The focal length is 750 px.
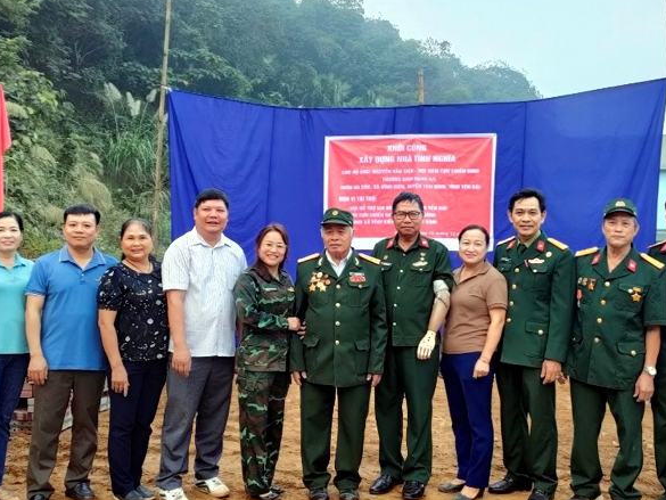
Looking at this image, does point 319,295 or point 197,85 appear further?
point 197,85

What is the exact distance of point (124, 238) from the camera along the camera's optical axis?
333cm

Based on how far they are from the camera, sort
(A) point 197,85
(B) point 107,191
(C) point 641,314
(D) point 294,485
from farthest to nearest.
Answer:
(A) point 197,85 > (B) point 107,191 > (D) point 294,485 > (C) point 641,314

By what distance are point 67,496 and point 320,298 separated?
1.45m

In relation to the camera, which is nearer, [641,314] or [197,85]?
[641,314]

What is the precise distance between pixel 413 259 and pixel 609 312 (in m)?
0.89

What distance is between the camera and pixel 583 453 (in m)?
3.34

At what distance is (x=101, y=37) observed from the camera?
50.4 feet

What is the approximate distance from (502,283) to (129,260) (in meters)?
1.70

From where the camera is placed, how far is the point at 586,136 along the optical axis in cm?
499

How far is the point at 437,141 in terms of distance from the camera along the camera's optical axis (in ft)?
17.4

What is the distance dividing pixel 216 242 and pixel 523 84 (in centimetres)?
4045

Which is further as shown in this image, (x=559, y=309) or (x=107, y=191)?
(x=107, y=191)

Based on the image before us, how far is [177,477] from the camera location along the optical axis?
136 inches

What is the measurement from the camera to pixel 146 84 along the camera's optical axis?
52.9 feet

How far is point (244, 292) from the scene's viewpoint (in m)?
3.35

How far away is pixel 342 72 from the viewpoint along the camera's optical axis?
24.7 m

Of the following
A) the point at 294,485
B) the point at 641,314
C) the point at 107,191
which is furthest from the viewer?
the point at 107,191

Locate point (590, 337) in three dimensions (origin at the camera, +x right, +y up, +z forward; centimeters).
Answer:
(112, -38, 326)

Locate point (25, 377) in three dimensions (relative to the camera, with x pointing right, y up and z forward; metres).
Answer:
(-1.39, -0.57, 3.43)

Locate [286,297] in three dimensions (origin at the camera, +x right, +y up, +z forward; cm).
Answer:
(-21, -21, 341)

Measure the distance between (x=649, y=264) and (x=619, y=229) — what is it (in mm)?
196

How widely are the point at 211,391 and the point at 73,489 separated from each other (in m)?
0.74
